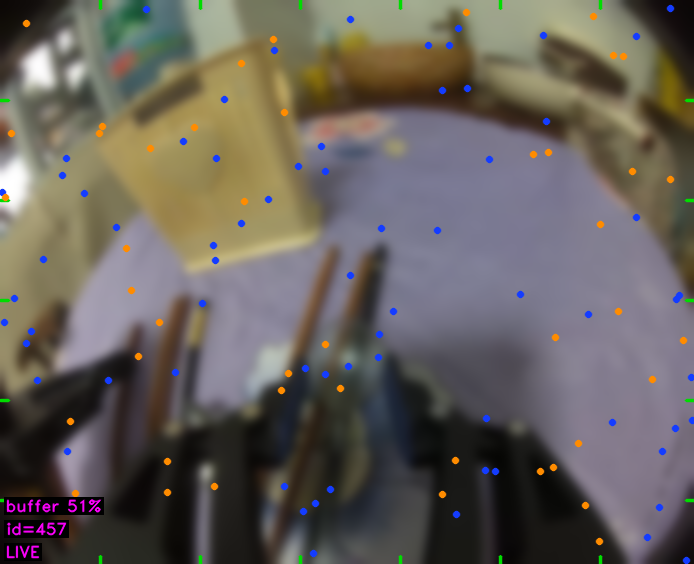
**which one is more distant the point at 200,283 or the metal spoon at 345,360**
the point at 200,283

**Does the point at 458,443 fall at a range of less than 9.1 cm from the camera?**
yes

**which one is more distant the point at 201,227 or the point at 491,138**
the point at 491,138

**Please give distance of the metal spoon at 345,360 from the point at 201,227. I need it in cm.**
roughly 15.5 cm

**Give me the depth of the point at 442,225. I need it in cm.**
roughly 19.0 cm

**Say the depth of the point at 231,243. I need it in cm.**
roughly 19.9 cm

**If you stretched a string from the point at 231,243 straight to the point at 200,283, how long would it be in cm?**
roughly 4.5 cm

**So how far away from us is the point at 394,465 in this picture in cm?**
roughly 10.2 cm

